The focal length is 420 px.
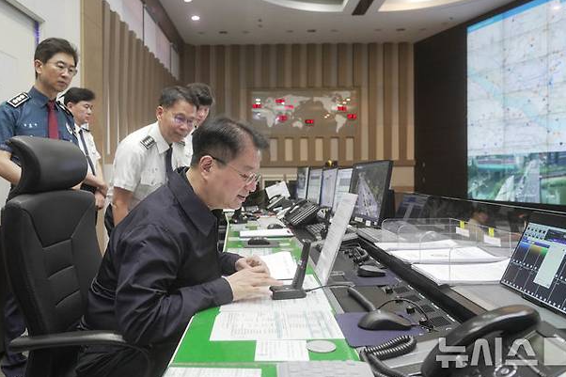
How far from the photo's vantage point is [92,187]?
2.72 meters

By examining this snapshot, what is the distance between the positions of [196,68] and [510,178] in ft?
17.2

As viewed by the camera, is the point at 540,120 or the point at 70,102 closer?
the point at 70,102

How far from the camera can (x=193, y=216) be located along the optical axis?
3.57ft

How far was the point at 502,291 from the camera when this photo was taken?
102 cm

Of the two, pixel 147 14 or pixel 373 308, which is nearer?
pixel 373 308

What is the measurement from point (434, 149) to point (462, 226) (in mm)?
5819

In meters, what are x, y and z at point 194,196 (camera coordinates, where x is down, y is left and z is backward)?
(0.02, 0.24, -1.10)

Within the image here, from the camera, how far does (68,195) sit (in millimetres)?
1242

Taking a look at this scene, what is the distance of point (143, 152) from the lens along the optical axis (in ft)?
7.65

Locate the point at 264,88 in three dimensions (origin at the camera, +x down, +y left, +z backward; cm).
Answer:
(-177, 33, -742)

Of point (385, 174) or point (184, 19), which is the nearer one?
point (385, 174)

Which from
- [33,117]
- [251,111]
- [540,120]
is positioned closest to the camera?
[33,117]

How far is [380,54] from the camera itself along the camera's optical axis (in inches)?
293

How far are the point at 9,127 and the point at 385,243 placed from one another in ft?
5.97

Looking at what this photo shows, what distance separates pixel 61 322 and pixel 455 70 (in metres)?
6.64

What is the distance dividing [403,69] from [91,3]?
5.45 meters

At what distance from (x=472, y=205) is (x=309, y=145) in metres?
5.22

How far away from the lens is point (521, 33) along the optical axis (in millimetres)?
5333

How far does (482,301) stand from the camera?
3.11 feet

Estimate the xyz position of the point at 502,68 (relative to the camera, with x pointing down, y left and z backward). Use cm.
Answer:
(-160, -291, -559)

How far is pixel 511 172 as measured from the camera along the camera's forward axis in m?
5.53

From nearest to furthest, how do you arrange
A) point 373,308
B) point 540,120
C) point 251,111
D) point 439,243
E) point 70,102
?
point 373,308 < point 439,243 < point 70,102 < point 540,120 < point 251,111
